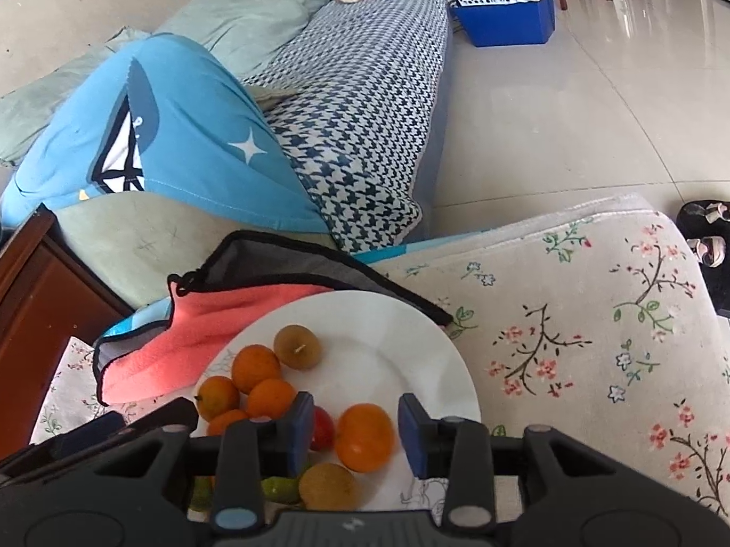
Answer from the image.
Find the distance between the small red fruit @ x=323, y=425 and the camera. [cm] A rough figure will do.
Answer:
20
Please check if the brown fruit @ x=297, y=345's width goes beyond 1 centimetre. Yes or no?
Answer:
yes
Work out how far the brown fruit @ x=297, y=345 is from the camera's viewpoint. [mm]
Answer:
231
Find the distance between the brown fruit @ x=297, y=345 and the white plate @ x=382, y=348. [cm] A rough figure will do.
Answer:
5
